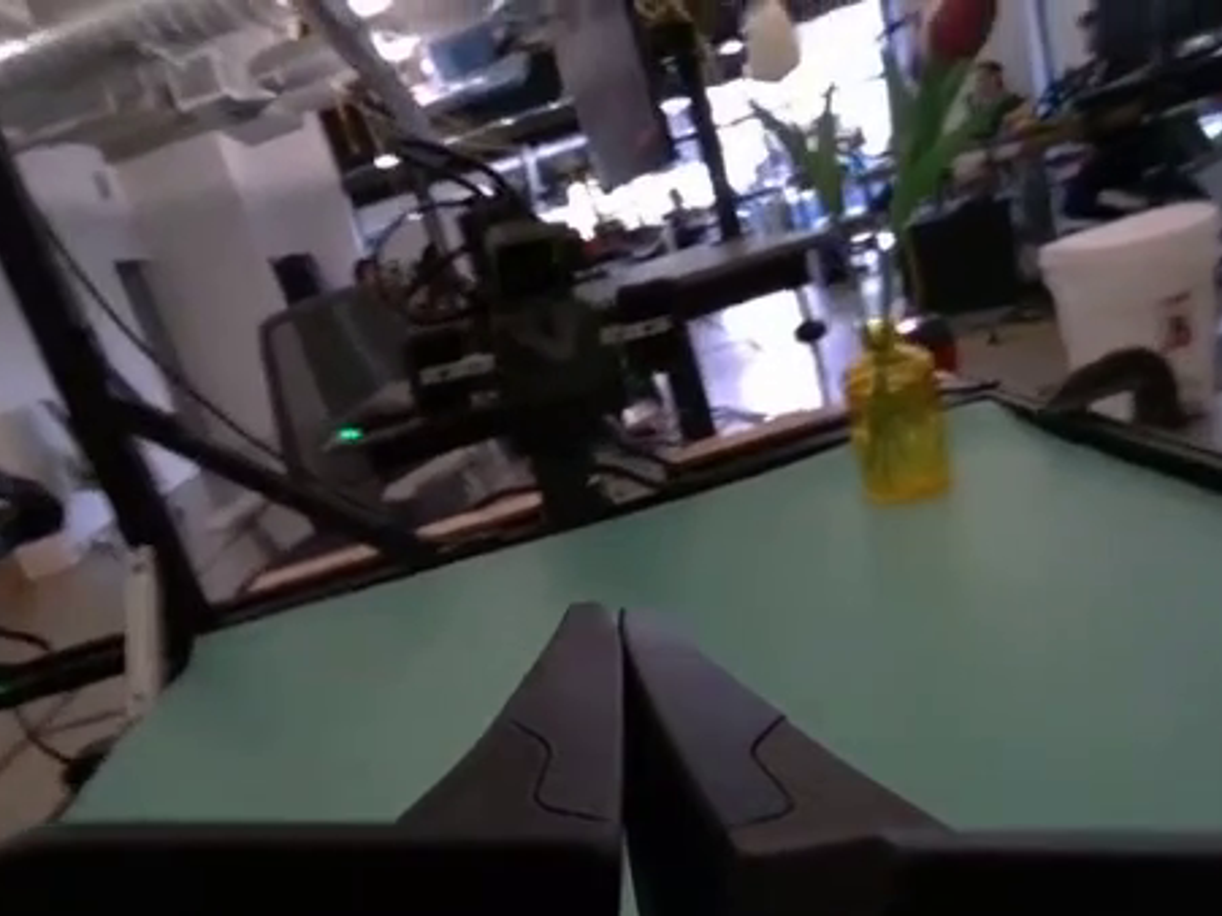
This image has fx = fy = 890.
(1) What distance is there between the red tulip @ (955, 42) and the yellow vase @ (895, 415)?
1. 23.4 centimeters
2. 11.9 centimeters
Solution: 1.
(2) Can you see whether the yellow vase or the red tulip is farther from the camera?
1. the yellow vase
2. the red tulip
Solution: 1.
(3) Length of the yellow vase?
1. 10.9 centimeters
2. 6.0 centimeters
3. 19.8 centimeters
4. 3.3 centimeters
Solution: 1.
